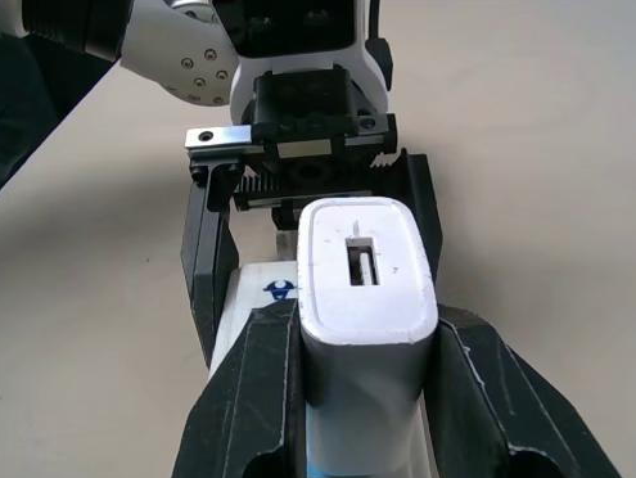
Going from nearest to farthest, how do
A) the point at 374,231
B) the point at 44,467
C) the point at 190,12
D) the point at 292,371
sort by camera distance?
the point at 292,371 < the point at 374,231 < the point at 44,467 < the point at 190,12

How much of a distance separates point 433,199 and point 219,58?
0.411 ft

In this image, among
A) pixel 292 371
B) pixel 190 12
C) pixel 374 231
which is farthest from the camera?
pixel 190 12

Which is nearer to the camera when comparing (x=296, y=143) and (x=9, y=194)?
(x=296, y=143)

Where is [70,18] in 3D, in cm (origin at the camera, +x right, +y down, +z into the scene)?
(-10.7, -9.5, 22.1)

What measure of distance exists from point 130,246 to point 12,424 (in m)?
0.100

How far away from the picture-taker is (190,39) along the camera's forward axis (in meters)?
0.230

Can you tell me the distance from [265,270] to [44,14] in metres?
0.153

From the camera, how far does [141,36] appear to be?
22.9 centimetres

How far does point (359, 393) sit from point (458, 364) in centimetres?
2.1

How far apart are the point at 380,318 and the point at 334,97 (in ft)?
0.371

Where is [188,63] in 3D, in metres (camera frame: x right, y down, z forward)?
(-0.061, -0.082, 0.241)

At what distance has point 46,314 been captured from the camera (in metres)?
0.212

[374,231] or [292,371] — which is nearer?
[292,371]

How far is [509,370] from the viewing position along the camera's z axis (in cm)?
6.9

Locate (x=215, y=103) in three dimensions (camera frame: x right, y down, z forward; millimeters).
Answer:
(-52, -69, 261)

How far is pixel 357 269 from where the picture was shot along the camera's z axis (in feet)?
0.314

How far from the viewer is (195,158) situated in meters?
0.183

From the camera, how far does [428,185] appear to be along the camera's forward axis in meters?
0.181

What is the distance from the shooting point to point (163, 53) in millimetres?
235

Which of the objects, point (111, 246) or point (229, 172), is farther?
point (111, 246)

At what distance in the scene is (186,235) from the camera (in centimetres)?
17.3
